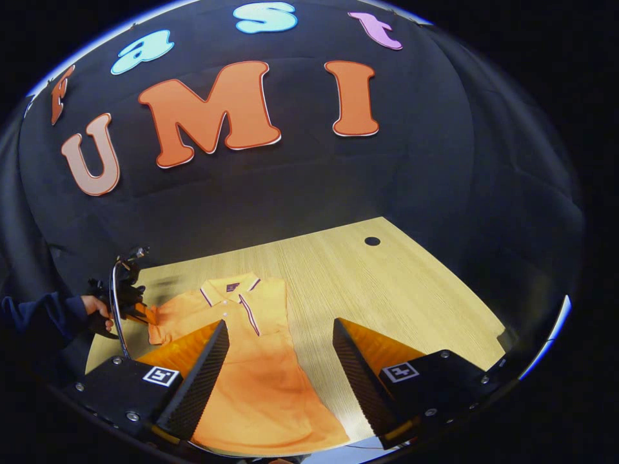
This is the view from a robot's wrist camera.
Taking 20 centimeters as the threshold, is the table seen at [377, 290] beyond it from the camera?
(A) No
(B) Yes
(B) Yes
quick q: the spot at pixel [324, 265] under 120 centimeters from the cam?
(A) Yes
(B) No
(A) Yes
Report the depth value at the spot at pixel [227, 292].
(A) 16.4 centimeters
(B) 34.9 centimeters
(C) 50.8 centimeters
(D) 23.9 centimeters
(C) 50.8 centimeters
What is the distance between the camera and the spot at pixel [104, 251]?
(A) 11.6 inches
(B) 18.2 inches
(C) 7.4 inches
(B) 18.2 inches
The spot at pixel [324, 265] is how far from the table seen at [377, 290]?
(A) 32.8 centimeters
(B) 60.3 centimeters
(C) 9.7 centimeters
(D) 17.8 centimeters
(D) 17.8 centimeters
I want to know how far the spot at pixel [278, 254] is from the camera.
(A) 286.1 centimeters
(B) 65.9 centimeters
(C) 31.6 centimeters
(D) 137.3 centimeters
(B) 65.9 centimeters
